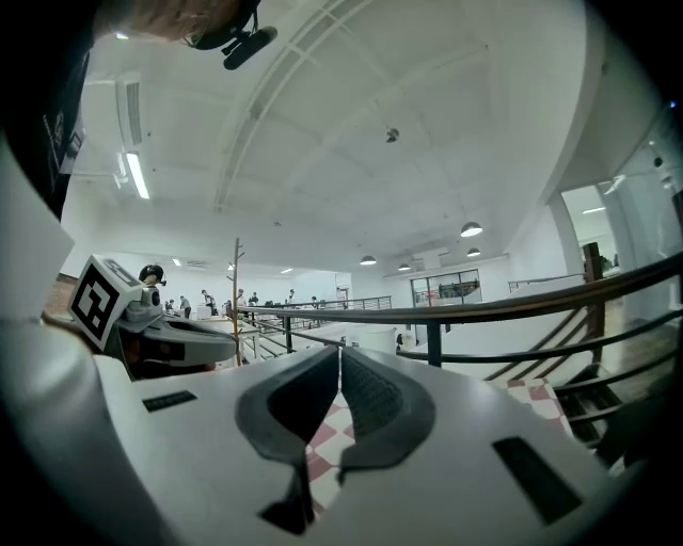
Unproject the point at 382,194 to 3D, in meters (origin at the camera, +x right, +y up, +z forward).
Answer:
(0.967, 1.850, 3.708)

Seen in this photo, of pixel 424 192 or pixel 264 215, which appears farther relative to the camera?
pixel 264 215

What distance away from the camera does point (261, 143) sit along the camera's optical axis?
2091 mm

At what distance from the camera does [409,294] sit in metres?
6.065

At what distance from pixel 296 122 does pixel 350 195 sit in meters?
2.142

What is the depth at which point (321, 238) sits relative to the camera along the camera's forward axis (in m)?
5.285

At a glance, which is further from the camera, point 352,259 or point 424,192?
point 352,259

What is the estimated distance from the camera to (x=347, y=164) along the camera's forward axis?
282.4cm

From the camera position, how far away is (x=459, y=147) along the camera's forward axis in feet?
7.160

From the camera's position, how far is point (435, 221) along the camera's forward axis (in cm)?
459.2

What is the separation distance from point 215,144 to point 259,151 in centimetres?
76.9

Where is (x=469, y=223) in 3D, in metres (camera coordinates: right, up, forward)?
(2.761, 1.014, 2.947)

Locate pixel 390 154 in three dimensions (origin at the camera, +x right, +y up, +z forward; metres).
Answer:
(0.870, 2.156, 2.569)

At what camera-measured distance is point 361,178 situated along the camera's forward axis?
126.65 inches

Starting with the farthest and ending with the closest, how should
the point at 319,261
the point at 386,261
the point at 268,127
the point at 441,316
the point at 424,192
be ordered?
the point at 386,261 > the point at 319,261 > the point at 424,192 > the point at 268,127 > the point at 441,316

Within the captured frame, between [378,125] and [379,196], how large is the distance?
1.873 metres

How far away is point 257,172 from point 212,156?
36.23 inches

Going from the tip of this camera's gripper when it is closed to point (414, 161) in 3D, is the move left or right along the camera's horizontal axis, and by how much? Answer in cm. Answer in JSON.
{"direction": "right", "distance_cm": 142.1}

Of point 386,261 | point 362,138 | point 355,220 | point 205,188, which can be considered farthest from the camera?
point 386,261

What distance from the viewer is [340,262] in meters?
5.656

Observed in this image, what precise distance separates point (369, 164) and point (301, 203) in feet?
6.404

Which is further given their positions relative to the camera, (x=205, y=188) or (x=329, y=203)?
(x=329, y=203)

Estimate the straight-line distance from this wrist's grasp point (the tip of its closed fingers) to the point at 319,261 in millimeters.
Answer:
5371

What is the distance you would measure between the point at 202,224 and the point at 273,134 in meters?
3.267

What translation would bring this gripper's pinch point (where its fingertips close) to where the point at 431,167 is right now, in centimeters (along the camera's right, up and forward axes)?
(184.6, 217.2, 267.9)

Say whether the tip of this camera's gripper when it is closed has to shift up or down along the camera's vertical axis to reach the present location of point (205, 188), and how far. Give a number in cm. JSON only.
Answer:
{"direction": "up", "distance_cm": 174.6}

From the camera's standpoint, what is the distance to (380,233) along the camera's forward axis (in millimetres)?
5443
